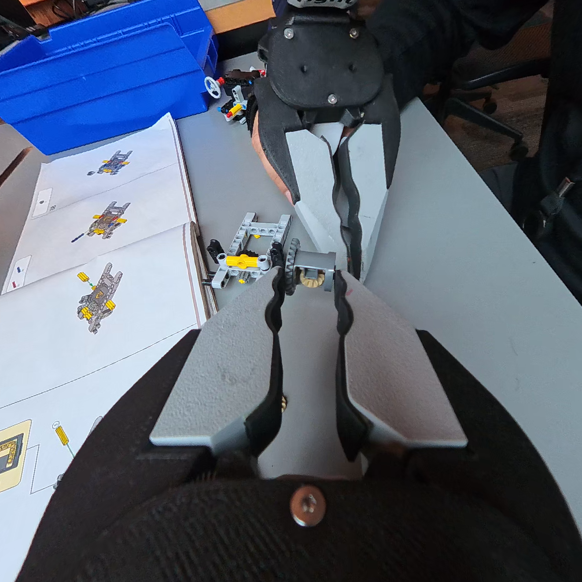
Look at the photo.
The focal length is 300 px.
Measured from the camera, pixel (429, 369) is 8 cm away.
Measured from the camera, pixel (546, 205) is 25 cm away.
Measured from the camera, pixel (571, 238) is 24 cm away.
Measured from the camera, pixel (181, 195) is 32 cm away.
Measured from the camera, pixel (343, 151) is 19 cm away.
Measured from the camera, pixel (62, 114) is 44 cm away.
